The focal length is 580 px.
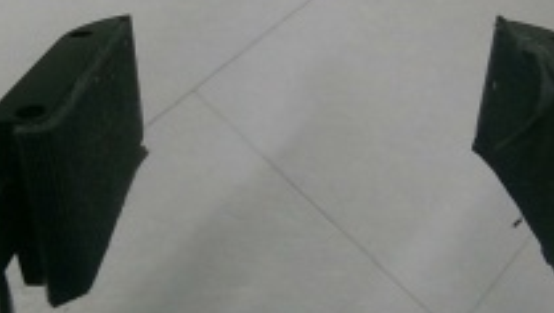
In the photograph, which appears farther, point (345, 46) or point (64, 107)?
point (345, 46)

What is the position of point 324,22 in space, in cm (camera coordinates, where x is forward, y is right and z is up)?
(17.6, 1.5, 4.1)

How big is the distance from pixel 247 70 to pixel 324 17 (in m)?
0.031

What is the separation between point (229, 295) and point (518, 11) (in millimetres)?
125

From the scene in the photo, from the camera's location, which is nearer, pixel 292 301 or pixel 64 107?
pixel 64 107

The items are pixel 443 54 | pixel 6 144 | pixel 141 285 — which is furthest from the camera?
pixel 443 54

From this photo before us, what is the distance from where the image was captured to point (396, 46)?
0.567ft

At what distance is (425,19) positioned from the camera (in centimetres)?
17.7

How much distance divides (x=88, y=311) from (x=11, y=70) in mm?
73

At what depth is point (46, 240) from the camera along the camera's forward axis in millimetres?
86

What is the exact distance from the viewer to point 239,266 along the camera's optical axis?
14.3 cm

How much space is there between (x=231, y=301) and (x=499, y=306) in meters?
0.065

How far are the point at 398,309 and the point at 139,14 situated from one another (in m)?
0.112

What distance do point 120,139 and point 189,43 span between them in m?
0.069

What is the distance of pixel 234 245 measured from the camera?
0.145 metres

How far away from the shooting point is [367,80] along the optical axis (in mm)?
167

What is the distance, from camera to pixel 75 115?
84 millimetres

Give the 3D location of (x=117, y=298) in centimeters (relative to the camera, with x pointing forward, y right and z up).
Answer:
(13.8, -3.7, -3.3)

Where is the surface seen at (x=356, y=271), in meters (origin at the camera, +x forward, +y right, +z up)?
(0.144, 0.019, -0.028)

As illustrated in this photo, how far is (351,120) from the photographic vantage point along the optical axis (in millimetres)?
162

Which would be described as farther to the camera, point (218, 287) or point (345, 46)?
point (345, 46)

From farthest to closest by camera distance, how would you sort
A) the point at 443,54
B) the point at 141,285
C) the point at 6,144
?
the point at 443,54
the point at 141,285
the point at 6,144

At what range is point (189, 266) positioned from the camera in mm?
142
